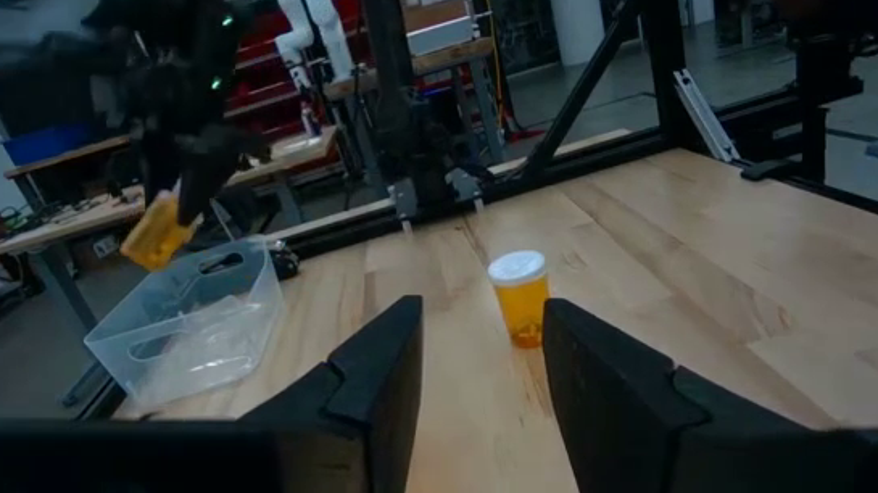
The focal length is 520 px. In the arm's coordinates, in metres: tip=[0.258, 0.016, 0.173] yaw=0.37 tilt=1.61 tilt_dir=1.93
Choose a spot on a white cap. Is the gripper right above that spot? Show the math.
White cap: at (517, 268)
Spot straight below the gripper: below the image
Gap right in the image ≈ 0.015 m
Gap up in the image ≈ 0.275 m
Image right, in the arm's axes = (cos(yaw), sin(yaw)) = (cos(0.37), sin(0.37)) = (0.932, 0.362)
Image up, in the arm's axes = (-sin(yaw), cos(yaw)) = (-0.362, 0.932)
Move = gap right × image right + gap up × image up = 0.015 × (0.932, 0.362) + 0.275 × (-0.362, 0.932) = (-0.086, 0.262) m
Goal = tip + move = (0.258, 0.016) + (-0.086, 0.262) = (0.172, 0.278) m
Length of the move = √((-0.086)² + 0.262²) = 0.276 m
Lined up (within 0.02 m)? 0.276 ≥ 0.02, so no
